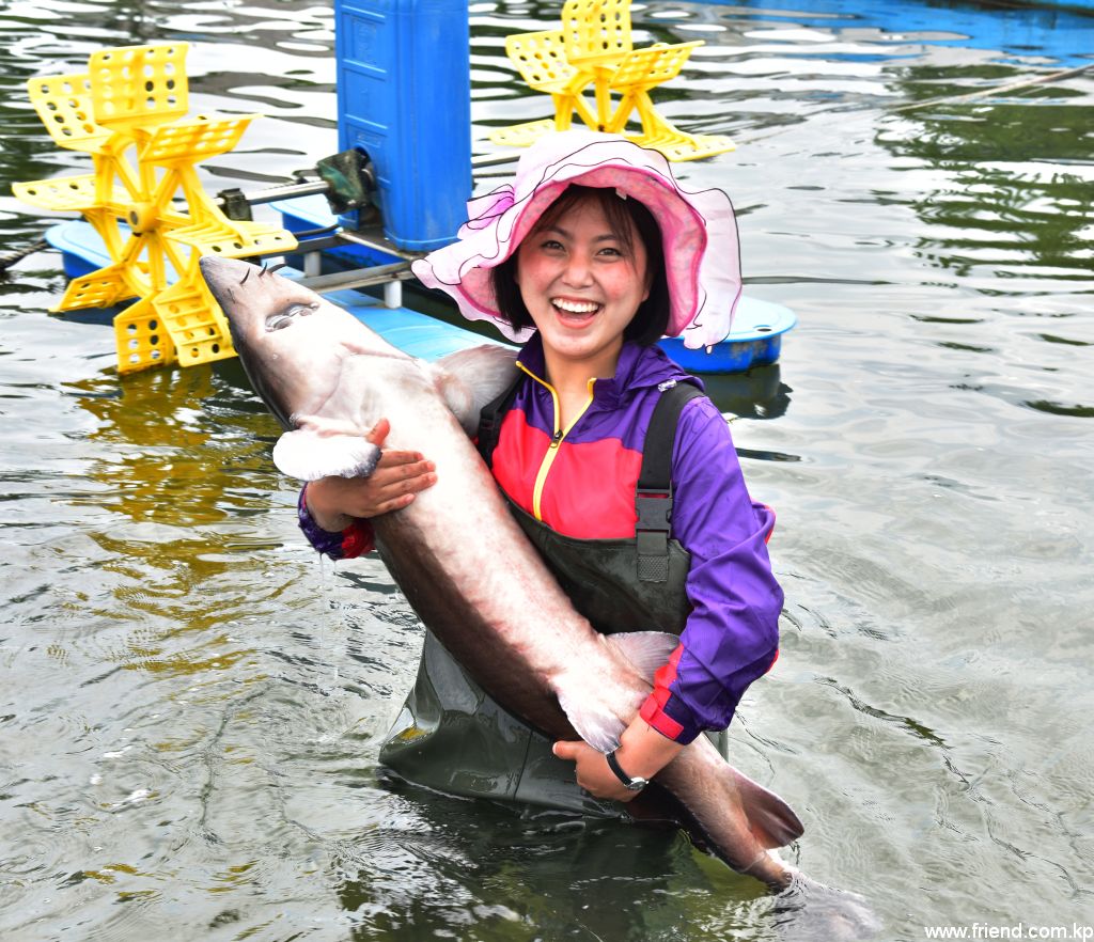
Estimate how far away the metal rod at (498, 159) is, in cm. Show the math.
Opposite edges: (471, 163), (520, 155)
True size ≈ 32.6 cm
Size in pixels = √((520 - 471)² + (163 - 155)²) = 50 px
Focal length ≈ 1390 px
Depth = focal length · true size / size in pixels = 1390 · 32.6 / 50 = 906.3 cm
